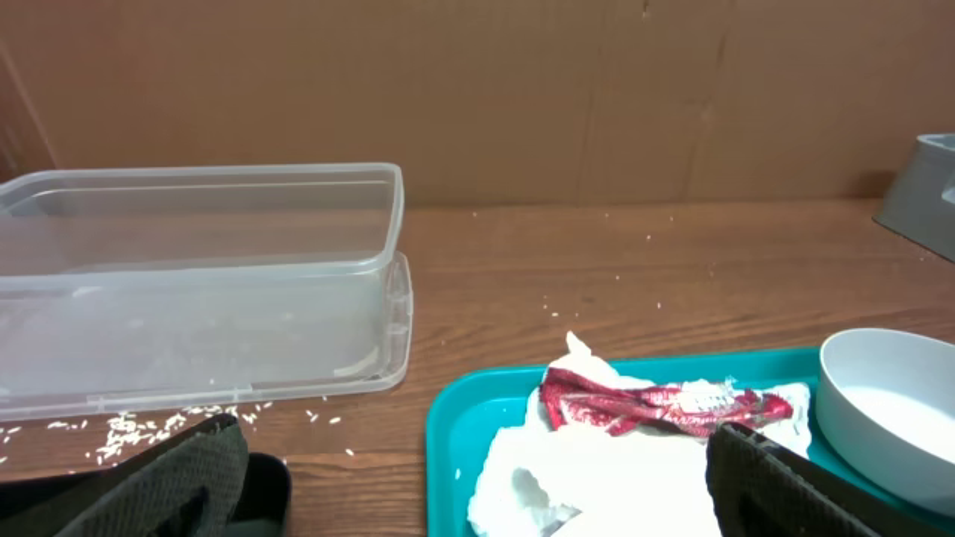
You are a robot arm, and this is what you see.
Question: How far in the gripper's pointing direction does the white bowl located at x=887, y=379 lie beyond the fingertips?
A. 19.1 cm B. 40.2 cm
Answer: A.

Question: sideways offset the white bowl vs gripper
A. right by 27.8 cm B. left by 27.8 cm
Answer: A.

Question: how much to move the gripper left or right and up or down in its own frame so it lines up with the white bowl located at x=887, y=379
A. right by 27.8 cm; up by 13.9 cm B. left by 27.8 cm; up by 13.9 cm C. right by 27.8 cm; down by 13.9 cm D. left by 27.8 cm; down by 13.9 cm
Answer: C.

